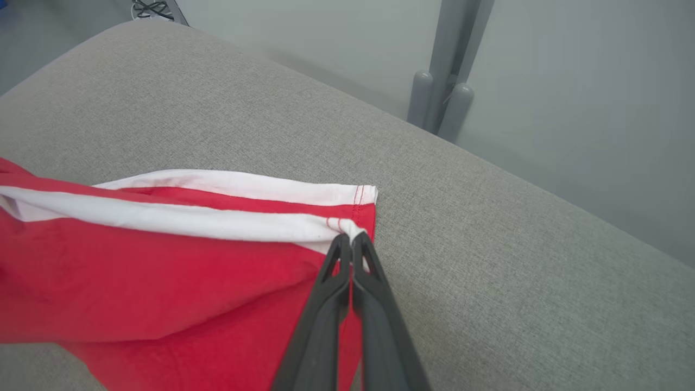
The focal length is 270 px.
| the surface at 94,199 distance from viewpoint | 18.8 cm |
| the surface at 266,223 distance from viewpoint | 18.9 cm |
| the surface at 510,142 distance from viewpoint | 49.3 cm |
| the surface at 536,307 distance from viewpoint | 18.1 cm |
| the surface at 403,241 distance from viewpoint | 20.7 cm |
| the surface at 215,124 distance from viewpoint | 27.8 cm |
